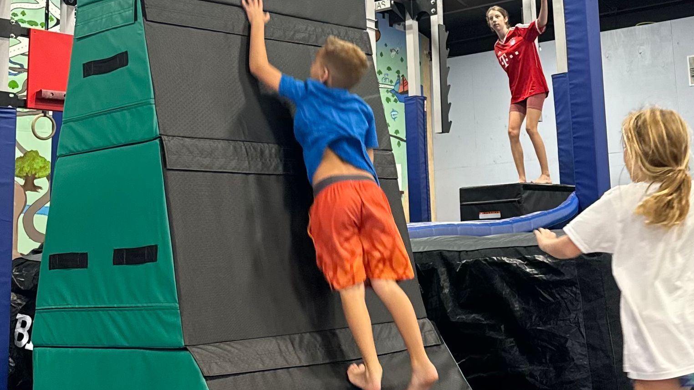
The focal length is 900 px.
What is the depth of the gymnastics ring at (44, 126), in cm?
796.9
